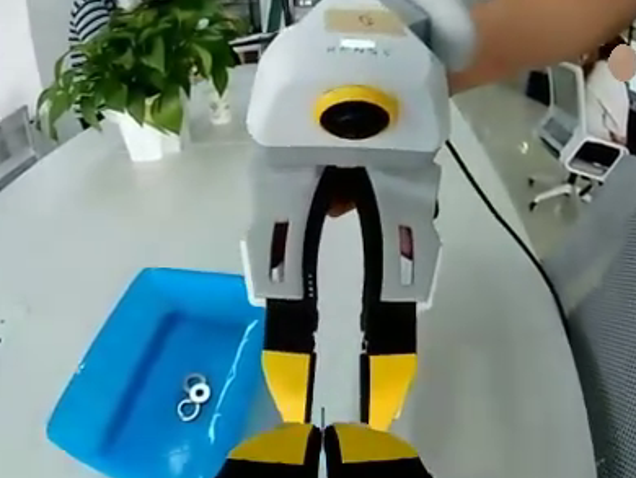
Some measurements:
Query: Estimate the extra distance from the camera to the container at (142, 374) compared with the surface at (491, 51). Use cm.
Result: 5.3 centimetres.
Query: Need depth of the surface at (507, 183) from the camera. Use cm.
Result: 203.8 centimetres.
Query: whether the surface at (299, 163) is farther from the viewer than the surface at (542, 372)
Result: No.
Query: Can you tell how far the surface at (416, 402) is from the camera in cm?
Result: 21.7 centimetres.
